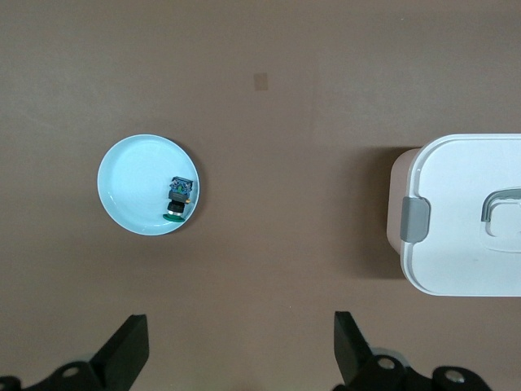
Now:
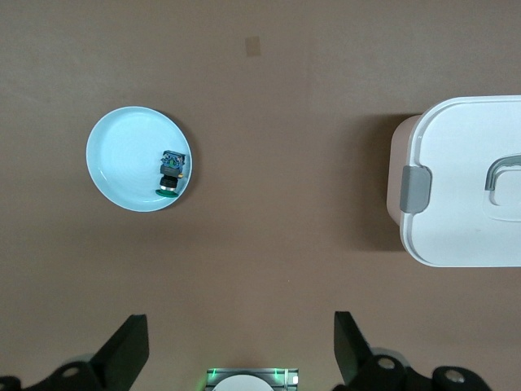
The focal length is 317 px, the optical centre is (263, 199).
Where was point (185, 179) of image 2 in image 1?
[192, 205]
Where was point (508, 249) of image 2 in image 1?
[505, 279]
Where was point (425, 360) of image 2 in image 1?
out of view
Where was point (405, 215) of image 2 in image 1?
[406, 244]
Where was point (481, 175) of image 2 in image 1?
[477, 207]
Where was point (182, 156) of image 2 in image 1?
[190, 183]
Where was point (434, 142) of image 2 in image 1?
[432, 175]
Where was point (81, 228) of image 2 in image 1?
[87, 250]
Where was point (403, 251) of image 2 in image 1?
[403, 279]
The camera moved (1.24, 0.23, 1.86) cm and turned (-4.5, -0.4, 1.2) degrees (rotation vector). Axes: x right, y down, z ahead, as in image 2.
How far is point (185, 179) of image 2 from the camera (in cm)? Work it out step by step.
Same point in image 1: (192, 205)
Lens distortion: small
With the camera's turn undone = (192, 205) rotated by (4.5, 0.4, -1.2) degrees = (194, 182)
Parallax in x = 194 − 185 = 9 px, too small to triangulate
Estimated depth ≈ 56.4 cm
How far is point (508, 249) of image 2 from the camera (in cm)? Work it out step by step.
Same point in image 1: (505, 279)
Lens distortion: small
With the camera's turn undone = (505, 279) rotated by (4.5, 0.4, -1.2) degrees = (506, 248)
Parallax in x = 506 − 508 = -2 px, too small to triangulate
Estimated depth ≈ 44.3 cm
